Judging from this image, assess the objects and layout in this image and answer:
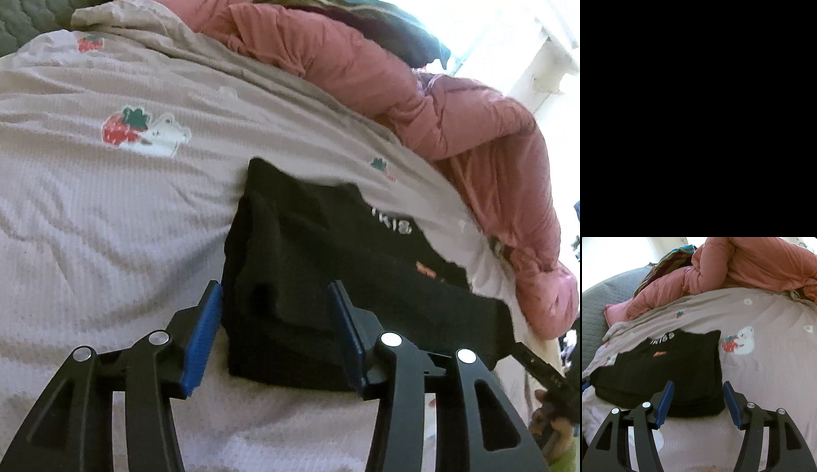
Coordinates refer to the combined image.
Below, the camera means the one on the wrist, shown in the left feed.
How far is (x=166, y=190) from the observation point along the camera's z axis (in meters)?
0.206

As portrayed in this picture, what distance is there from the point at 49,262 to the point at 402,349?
191mm

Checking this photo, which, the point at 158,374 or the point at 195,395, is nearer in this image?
the point at 158,374

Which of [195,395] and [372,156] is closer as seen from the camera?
[195,395]

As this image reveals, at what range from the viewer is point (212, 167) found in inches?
10.00

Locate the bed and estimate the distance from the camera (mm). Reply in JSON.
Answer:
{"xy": [79, 229], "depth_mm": 142}

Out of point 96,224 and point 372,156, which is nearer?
point 96,224

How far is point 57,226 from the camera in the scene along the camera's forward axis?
0.435ft

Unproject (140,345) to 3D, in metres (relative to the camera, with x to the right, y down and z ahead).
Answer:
(-0.046, 0.035, 0.069)

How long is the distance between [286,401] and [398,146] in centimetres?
57.1

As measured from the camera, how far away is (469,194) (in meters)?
0.630

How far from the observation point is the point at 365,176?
0.420 m

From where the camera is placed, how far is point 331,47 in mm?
430

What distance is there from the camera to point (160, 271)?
0.160m

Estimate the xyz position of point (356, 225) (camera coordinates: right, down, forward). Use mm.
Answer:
(80, -12, 313)

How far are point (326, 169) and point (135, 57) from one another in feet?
1.161

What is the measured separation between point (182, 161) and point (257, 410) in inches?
8.65

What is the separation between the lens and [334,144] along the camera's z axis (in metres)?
0.436
